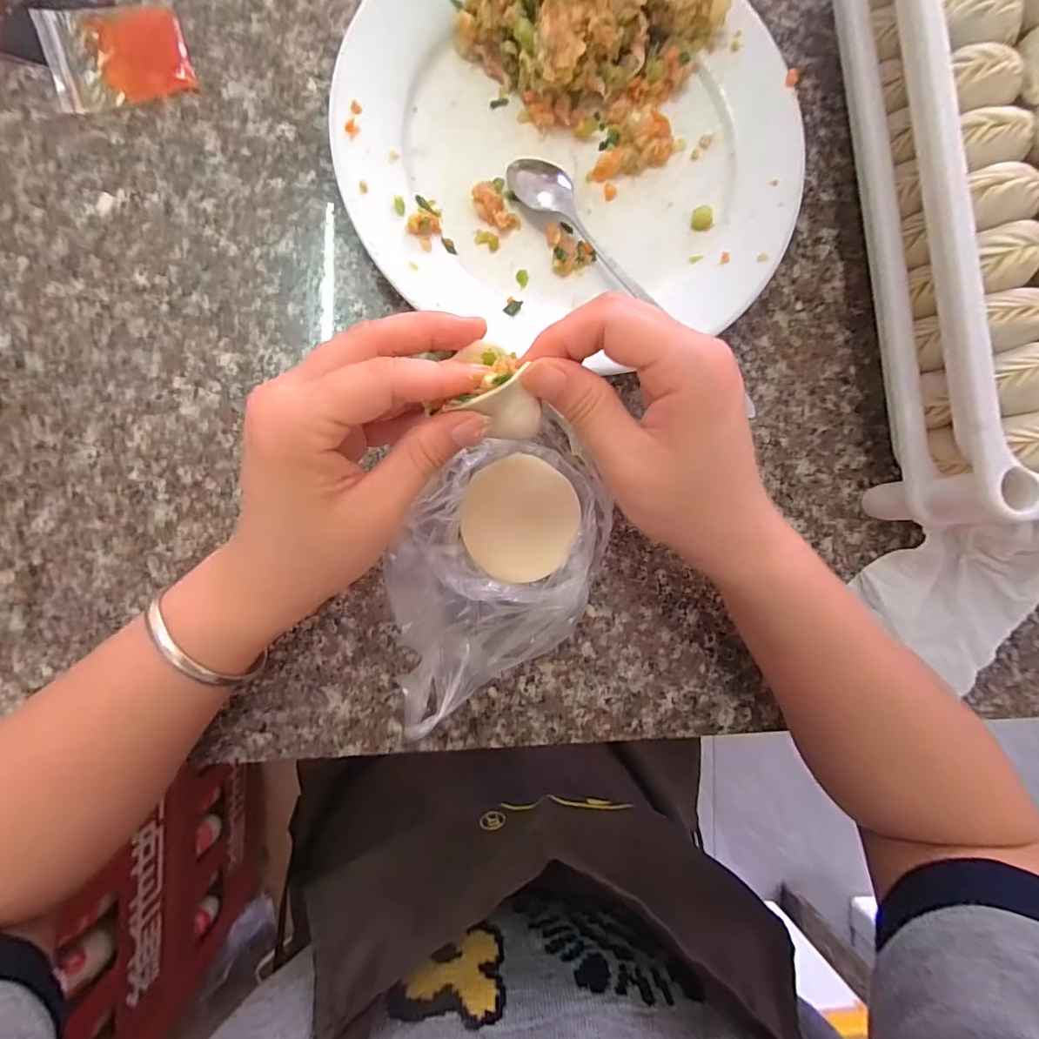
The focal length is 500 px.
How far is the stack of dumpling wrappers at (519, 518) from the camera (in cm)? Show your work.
Edge pixels: (518, 452), (518, 585)
Physical size ≈ 7.2 cm
Size in the image = 585 - 452 = 133 px
Depth = focal length · physical size / size in the image = 500 · 7.2 / 133 = 27.1 cm
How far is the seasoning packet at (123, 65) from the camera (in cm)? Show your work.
Edge pixels: (44, 56), (189, 57)
Physical size ≈ 7.6 cm
Size in the image = √((189 - 44)² + (57 - 56)²) = 145 px
Depth = focal length · physical size / size in the image = 500 · 7.6 / 145 = 26.2 cm
